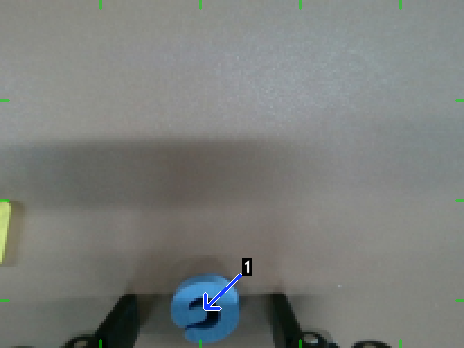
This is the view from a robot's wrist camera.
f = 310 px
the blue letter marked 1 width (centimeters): 3
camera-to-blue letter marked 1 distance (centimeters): 14
